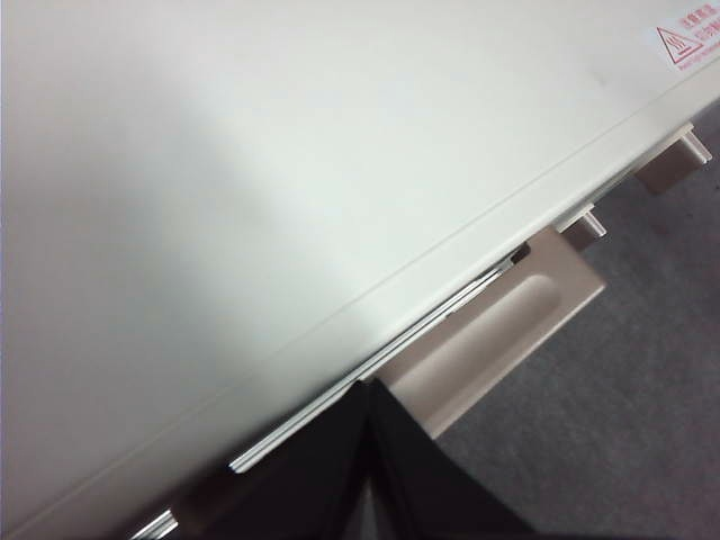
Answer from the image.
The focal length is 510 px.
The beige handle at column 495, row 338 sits 14.2 cm from the camera.
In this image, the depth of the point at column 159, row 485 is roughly 9.5 cm.
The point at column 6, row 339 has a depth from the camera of 9.7 cm.
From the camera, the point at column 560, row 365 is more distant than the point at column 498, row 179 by 23.9 cm.
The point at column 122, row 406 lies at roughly 9.6 cm from the camera.
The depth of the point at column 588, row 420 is 35.4 cm.
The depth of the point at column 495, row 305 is 14.6 cm.
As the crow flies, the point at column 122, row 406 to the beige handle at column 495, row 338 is 9.3 cm.
